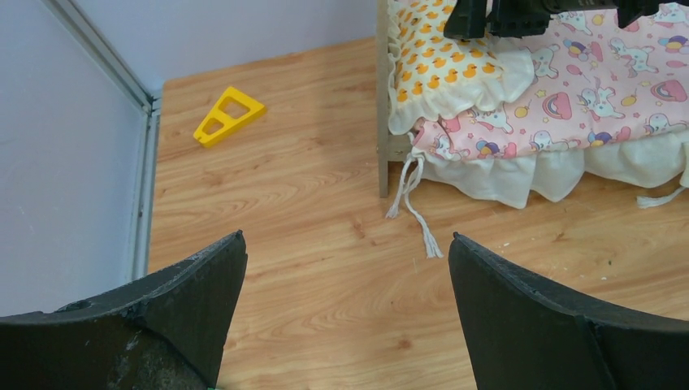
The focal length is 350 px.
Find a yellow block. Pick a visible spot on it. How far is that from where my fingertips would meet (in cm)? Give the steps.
Where the fingertips would meet: at (347, 239), depth ≈ 14.9 cm
Yellow block: at (231, 123), depth ≈ 62.3 cm
Ahead = object depth - fingertip depth = 62.3 - 14.9 = 47.4 cm
Right of the fingertips ≈ -21.1 cm
Down from the fingertips ≈ -15.0 cm
Distance = √(ahead² + right² + down²) = √(47.4² + (-21.1)² + (-15.0)²) = 54.0 cm
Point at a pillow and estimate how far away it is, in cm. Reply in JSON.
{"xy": [452, 76], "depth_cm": 41.2}
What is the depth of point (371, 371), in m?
0.430
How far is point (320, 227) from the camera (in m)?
0.530
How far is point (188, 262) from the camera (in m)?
0.105
